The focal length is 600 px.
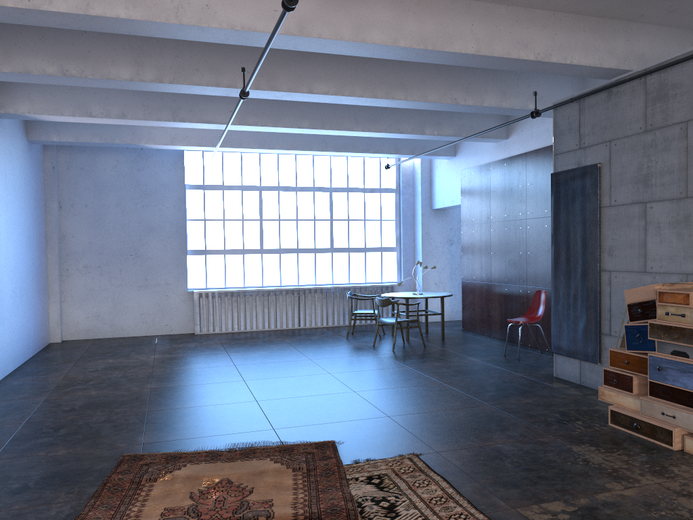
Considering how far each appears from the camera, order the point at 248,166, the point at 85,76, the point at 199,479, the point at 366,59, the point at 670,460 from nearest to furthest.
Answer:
1. the point at 199,479
2. the point at 670,460
3. the point at 85,76
4. the point at 366,59
5. the point at 248,166

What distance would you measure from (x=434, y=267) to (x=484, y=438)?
6.26m

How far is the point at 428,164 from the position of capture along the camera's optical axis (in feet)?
43.4

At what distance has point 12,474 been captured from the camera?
4.38 meters

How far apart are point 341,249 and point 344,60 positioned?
628cm

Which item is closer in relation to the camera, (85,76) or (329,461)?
(329,461)

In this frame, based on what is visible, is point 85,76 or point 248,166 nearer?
point 85,76

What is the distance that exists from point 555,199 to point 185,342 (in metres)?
6.99

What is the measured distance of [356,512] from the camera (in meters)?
3.58

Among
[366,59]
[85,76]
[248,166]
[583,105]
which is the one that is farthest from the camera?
[248,166]

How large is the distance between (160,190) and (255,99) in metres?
3.96

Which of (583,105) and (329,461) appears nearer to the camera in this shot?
(329,461)

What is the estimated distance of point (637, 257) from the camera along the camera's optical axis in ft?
19.9

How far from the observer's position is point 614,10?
6029 millimetres

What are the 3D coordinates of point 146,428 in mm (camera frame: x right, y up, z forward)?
(-2066, -1422, 5494)

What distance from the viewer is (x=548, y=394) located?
6.53 m

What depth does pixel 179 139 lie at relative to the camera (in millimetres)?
10391

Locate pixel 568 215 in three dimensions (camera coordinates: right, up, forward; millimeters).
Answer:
(2314, 675, 7048)

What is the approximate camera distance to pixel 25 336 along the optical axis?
9.16 meters

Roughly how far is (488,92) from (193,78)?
3.71 metres

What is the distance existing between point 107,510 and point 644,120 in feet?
18.7

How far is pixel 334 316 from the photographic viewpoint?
42.0 feet

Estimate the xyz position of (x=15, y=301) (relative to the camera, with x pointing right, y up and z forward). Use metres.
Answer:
(-5.13, -0.41, 8.61)
